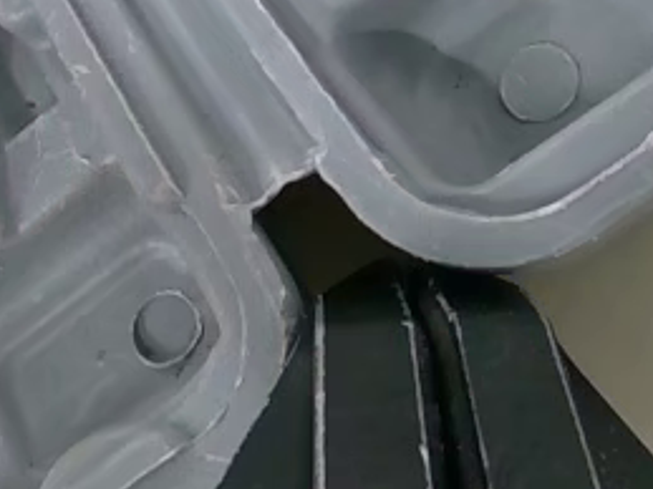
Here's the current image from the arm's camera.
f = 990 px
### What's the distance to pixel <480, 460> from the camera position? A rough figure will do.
From the viewpoint of this photo, pixel <480, 460> is 65 mm away.

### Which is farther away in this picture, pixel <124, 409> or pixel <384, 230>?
Comparing how far pixel <124, 409> and pixel <384, 230> are from the camera, the farther is pixel <124, 409>.

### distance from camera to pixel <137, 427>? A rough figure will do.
In camera coordinates, pixel <137, 427> has a depth of 84 mm.

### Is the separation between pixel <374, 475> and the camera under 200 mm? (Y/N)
Y

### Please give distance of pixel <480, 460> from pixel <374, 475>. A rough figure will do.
The direct distance between pixel <480, 460> and pixel <374, 475> works out to 7 mm.

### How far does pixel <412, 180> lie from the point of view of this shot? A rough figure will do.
The distance between the lens and pixel <412, 180> is 81 mm.

